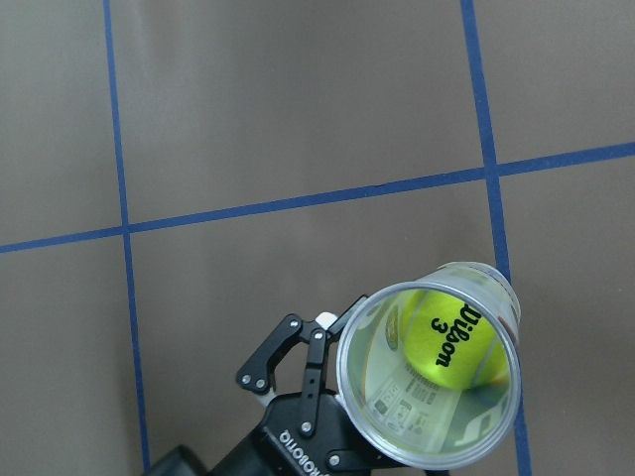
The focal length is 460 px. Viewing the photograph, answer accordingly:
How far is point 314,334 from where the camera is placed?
284mm

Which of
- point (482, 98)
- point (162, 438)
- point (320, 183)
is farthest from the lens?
point (162, 438)

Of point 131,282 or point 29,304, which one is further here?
point 29,304

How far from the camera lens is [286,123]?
0.45m

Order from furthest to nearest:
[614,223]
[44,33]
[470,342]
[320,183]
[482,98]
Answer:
[44,33]
[320,183]
[482,98]
[614,223]
[470,342]

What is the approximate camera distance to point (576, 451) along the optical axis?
35.0 centimetres

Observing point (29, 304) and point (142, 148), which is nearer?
point (142, 148)

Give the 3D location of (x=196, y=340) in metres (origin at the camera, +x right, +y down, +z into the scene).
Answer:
(-0.129, 0.112, 0.489)

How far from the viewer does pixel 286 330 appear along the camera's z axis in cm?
28.6

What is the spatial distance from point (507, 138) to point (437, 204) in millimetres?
76

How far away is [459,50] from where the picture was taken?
0.38m

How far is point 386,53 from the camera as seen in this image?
407 mm

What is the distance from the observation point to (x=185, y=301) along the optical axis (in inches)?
19.47

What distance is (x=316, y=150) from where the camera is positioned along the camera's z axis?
0.43 meters

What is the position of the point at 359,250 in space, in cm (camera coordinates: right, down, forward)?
(3.8, 1.3, 41.7)

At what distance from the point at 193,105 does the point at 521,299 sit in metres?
0.37

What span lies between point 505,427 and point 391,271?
22.3cm

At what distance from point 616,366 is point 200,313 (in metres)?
0.38

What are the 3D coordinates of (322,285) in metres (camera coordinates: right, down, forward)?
(0.005, 0.046, 0.431)

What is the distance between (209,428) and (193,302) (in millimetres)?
133

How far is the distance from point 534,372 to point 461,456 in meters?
0.20

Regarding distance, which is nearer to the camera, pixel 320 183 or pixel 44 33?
pixel 320 183

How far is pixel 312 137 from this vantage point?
1.429 feet
